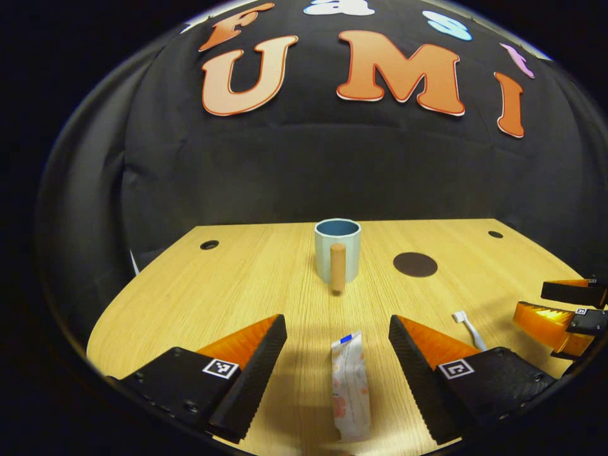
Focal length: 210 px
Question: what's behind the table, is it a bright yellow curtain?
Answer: no, the backdrop behind the table is black.

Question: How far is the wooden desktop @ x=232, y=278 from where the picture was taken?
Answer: 15.5 inches

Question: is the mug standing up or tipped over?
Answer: the mug is standing upright.

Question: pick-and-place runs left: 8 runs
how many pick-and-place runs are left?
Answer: 8 runs

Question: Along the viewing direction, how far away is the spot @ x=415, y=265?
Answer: 15.0 inches

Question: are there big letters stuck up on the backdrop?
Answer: yes, there are big letters up on it.

